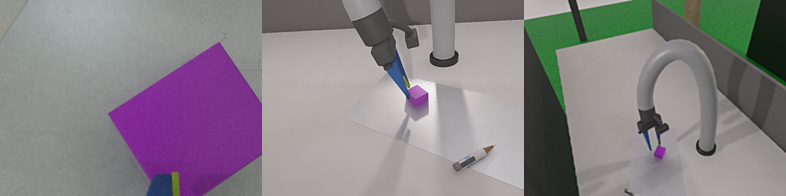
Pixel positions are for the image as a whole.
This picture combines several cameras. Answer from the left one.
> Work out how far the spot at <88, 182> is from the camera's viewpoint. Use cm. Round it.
15 centimeters.
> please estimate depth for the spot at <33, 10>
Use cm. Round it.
15 centimeters.
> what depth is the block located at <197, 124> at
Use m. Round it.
0.12 meters.
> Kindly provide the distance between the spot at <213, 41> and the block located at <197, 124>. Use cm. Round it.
5 centimeters.
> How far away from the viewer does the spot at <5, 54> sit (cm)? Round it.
15 centimeters.
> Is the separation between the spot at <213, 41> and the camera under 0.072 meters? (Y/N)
N.
